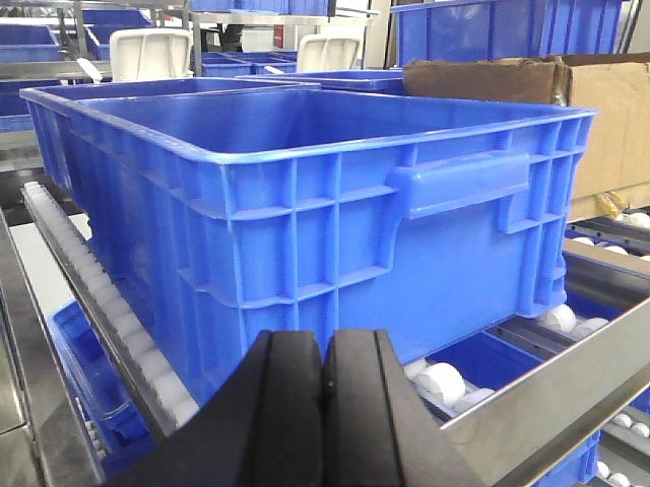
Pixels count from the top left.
Seen from the camera, the point at (283, 419) lies at a depth of 0.08 m.
By my estimate, the point at (51, 395) is 0.31 m from the camera.
The point at (601, 418) appears at a camera distance of 0.38 m.
The picture puts the point at (366, 285) at a depth of 0.30 m.
The distance from the camera to the point at (19, 327) is 0.41 m.
The z-distance from the camera to the point at (153, 349) is 0.37 m.
From the point at (19, 327) to the point at (366, 285) it is 0.29 m.
The straight-line distance between the point at (51, 395) and the point at (283, 419) is 0.28 m.
